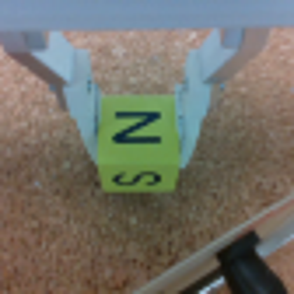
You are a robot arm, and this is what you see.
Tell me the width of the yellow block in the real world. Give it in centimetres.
3.5 centimetres
